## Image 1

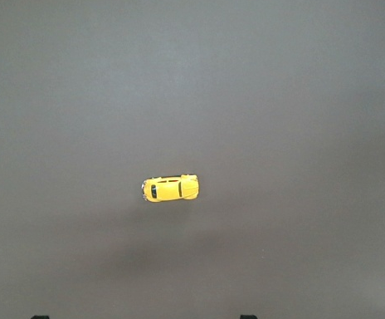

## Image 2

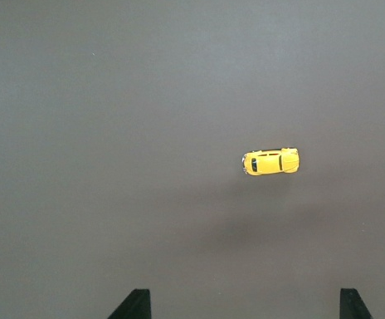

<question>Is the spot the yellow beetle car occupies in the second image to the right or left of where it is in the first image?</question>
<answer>right</answer>
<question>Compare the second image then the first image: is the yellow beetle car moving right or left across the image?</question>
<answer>left</answer>
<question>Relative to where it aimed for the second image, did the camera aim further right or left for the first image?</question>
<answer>right</answer>
